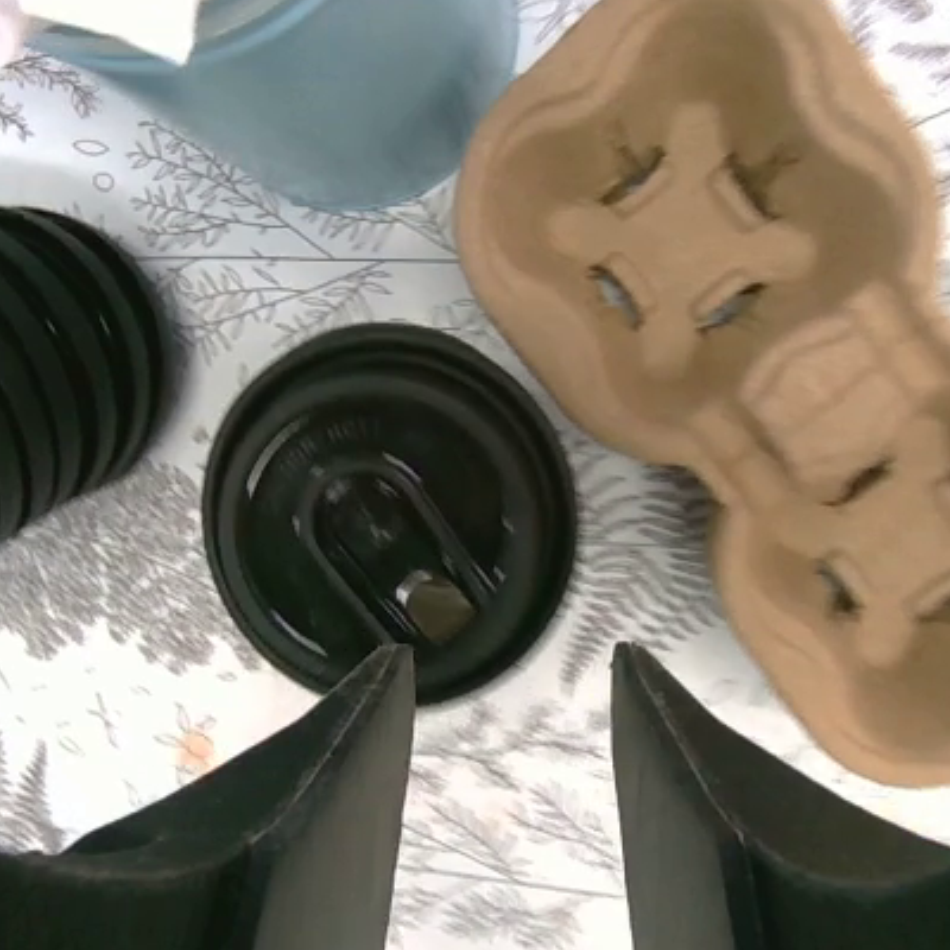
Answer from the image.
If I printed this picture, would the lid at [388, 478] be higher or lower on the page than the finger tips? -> higher
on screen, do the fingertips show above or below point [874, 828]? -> above
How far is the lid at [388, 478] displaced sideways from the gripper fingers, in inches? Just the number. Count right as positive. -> -1.1
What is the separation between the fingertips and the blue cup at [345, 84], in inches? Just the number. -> 5.2
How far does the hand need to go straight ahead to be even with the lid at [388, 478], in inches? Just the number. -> 2.4
